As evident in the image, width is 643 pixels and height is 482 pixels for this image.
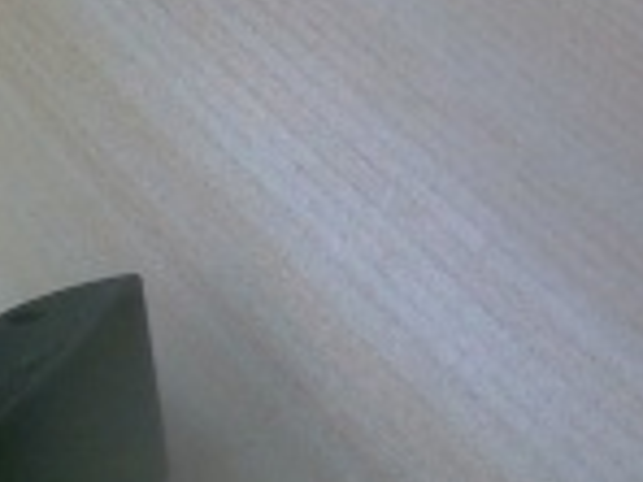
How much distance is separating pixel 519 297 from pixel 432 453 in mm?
25

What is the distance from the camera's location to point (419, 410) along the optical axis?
128mm

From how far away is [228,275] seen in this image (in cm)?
14.4

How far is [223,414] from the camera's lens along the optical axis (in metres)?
0.136

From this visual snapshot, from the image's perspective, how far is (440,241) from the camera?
0.137 m

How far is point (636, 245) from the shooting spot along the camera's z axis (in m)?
0.129

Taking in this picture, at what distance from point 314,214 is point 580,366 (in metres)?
0.046

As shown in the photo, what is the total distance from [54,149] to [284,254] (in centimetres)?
4.2

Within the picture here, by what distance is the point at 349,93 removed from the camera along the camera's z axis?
148 mm

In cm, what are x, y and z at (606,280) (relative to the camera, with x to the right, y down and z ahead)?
(4.0, 0.5, 12.8)

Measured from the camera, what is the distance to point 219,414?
13.6 centimetres

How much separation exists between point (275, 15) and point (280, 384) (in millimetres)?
60

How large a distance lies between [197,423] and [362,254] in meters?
0.032

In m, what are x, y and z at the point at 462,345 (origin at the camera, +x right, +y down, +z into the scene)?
(0.020, 0.014, 0.130)

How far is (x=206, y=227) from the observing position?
0.148 metres

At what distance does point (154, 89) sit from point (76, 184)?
1.9 centimetres

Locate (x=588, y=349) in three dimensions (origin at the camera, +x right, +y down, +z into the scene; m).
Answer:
(0.036, 0.015, 0.125)

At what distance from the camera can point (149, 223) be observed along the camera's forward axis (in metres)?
0.151
